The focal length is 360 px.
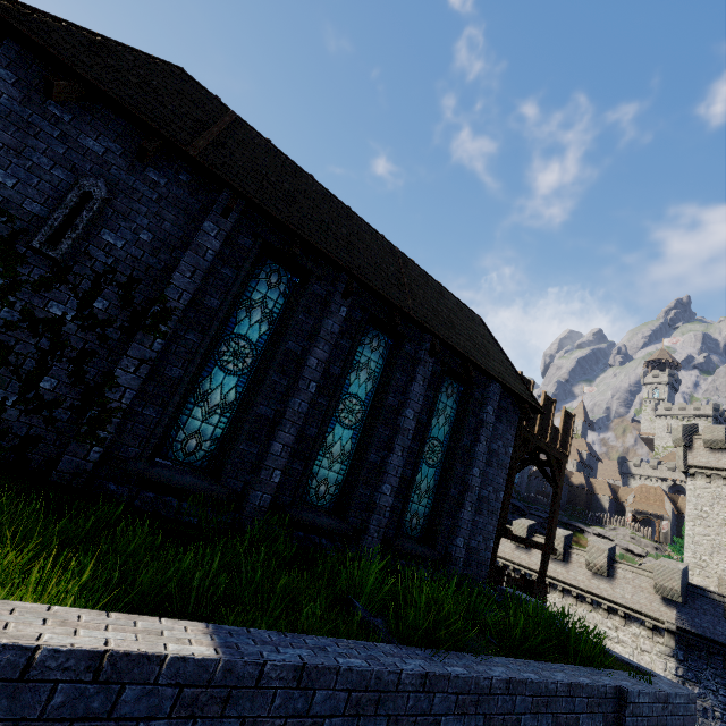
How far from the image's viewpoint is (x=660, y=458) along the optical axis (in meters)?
79.6

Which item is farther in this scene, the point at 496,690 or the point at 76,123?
the point at 76,123

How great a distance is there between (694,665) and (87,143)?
117ft

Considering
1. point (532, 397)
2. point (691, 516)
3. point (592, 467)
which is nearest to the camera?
point (532, 397)

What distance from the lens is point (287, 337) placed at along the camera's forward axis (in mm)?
7766

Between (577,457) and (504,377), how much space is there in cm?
7697

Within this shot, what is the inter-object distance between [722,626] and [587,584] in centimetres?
684

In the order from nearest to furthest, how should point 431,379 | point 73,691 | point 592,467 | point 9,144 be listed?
point 73,691 < point 9,144 < point 431,379 < point 592,467

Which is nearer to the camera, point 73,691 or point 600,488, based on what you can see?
point 73,691

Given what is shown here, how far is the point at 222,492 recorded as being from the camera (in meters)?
6.73

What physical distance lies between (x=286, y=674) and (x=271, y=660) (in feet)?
0.64

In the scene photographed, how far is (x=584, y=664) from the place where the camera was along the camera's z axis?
6.43m

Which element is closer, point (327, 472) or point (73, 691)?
point (73, 691)

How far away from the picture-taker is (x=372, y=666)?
340 centimetres

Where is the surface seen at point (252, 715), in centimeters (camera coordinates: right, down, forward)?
(-84, 267, 275)

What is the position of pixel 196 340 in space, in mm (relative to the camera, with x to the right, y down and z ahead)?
(-3137, -418, 6852)

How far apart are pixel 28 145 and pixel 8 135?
26 cm

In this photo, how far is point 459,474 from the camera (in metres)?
10.5

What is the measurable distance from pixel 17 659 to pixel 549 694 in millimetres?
5905

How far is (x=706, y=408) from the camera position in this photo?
7831 centimetres

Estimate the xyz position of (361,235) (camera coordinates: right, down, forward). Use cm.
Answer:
(-5, -373, 1060)

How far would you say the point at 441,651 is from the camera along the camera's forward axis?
445 cm

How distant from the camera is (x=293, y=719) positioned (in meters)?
2.92
